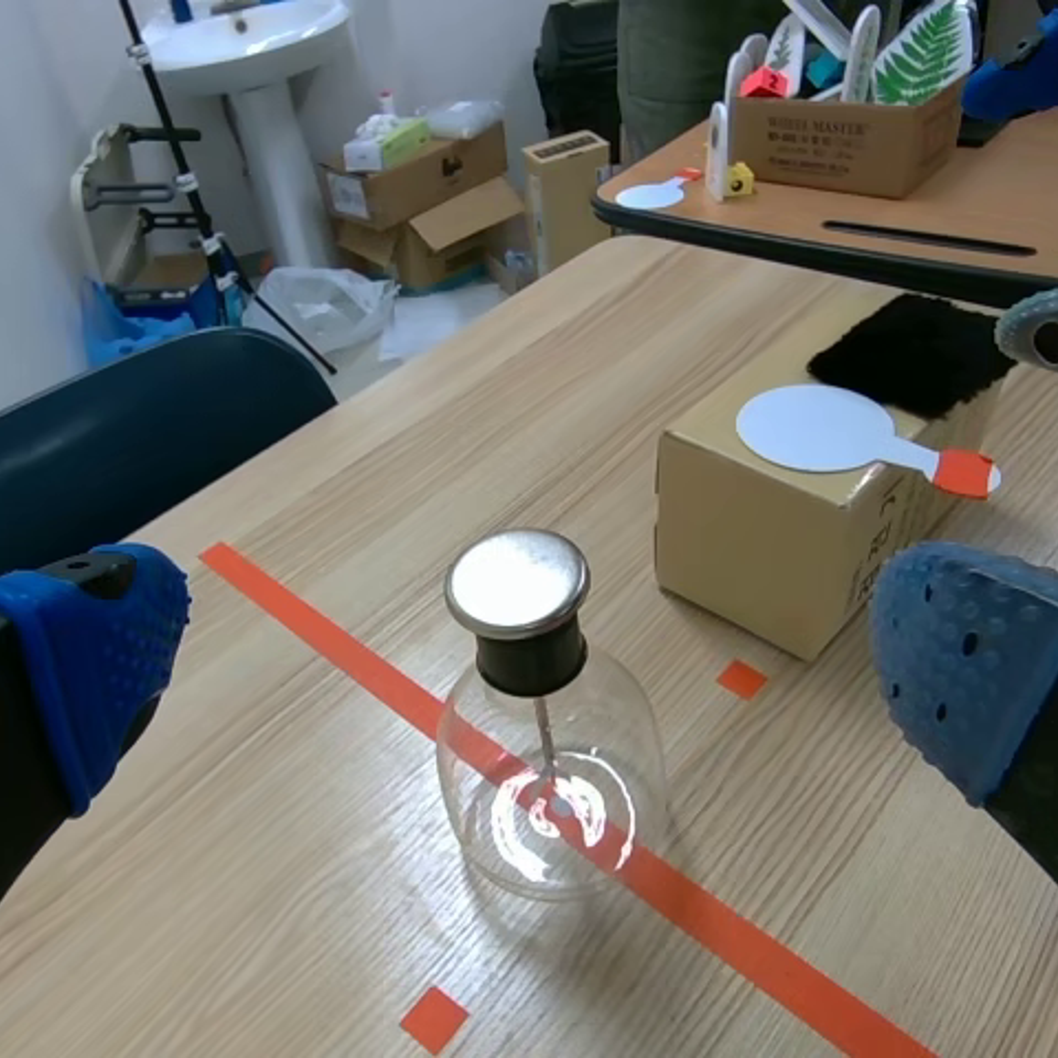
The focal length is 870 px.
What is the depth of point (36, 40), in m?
2.078
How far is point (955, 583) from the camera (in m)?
0.093
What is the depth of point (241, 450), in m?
0.670
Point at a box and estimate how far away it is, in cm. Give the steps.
Location: (858, 148)
Edge pixels: (732, 155), (956, 136)
Span in the image = sqrt((956 - 732)^2 + (155 - 136)^2) = 225 px
True span: about 21.1 cm
Distance = focal length * true span / span in the image = 870 * 21.1 / 225 = 81.6 cm
